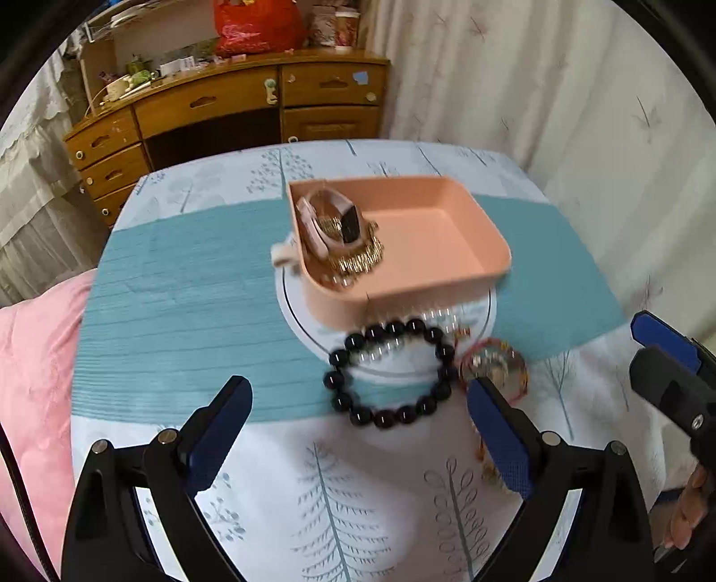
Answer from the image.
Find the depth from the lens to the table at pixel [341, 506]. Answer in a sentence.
That's 14.5 centimetres.
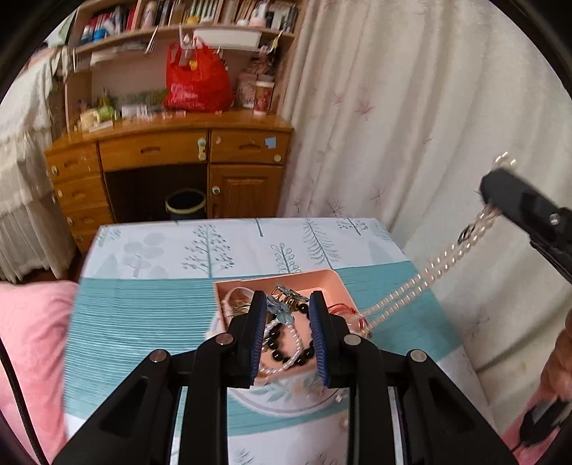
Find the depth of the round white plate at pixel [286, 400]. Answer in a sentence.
That's 21.6 centimetres.
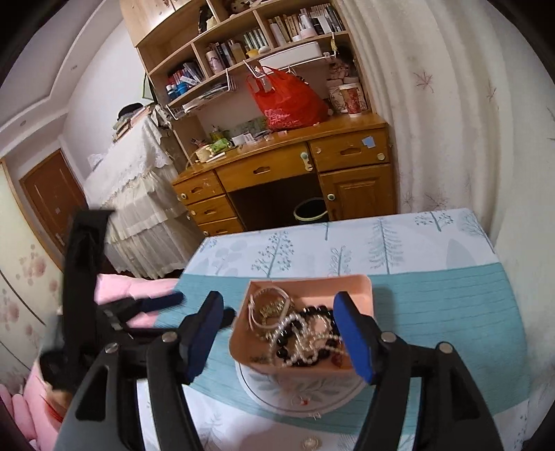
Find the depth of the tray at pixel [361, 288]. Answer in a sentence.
That's 27.6 centimetres.
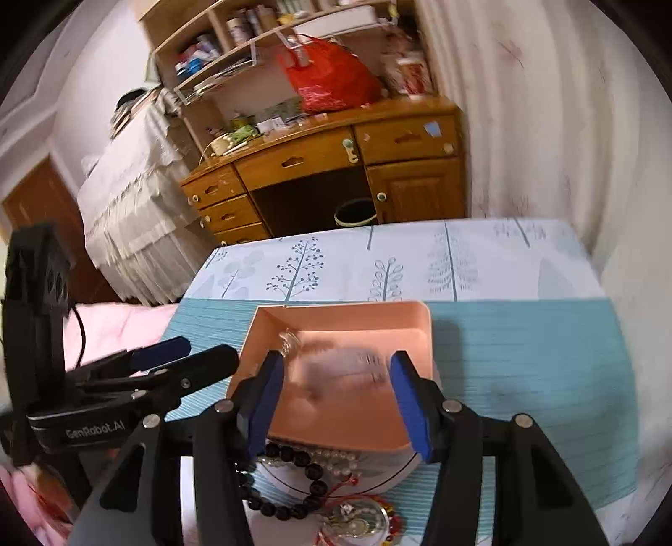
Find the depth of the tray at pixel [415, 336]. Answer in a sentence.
That's 24.5 centimetres.
